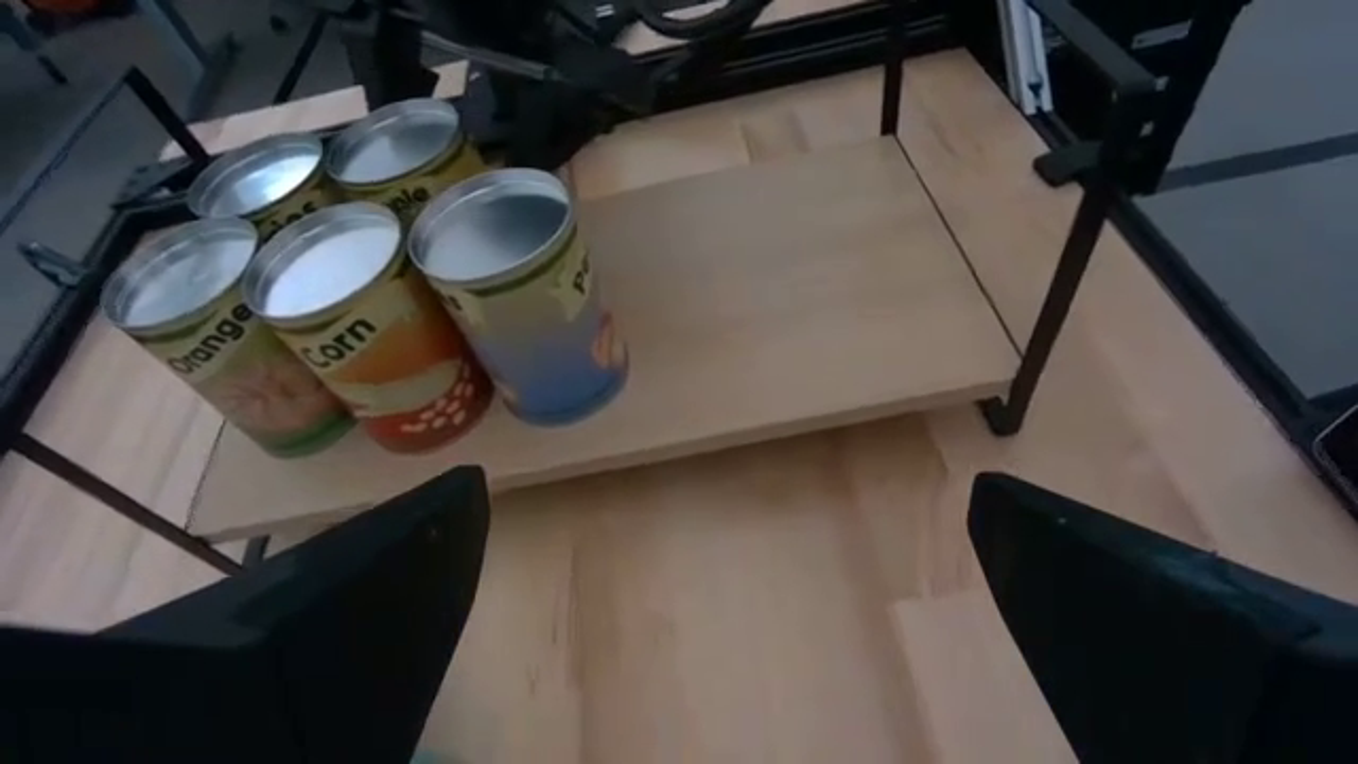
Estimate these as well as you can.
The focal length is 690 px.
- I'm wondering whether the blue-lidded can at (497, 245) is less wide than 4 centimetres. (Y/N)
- N.
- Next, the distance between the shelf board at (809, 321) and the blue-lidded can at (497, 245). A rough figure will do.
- 15 centimetres.
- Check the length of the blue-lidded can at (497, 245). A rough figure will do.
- 11 centimetres.
